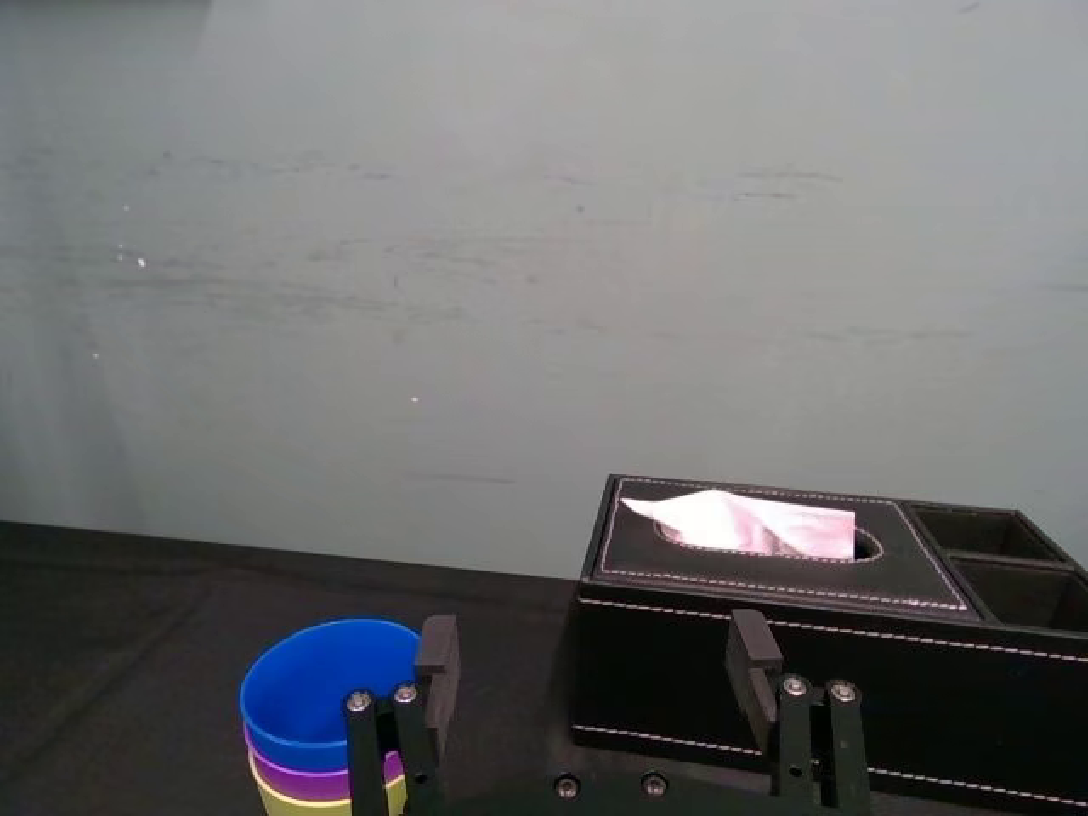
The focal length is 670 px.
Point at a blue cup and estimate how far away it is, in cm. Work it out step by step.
Location: (296, 687)
Edges: (265, 758), (375, 620)
Span in pixels = sqrt((375 - 265)**2 + (758 - 620)**2) = 176 px
Actual span ~ 5.9 cm
Distance = focal length * actual span / span in pixels = 670 * 5.9 / 176 = 22.5 cm
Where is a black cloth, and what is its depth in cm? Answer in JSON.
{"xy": [133, 636], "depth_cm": 40.6}
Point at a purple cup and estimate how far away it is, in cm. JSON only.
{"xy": [311, 786], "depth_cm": 20.5}
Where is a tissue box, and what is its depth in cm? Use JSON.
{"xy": [954, 619], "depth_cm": 28.1}
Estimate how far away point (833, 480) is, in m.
0.681
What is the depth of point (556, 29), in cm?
59.5
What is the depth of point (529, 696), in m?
0.367
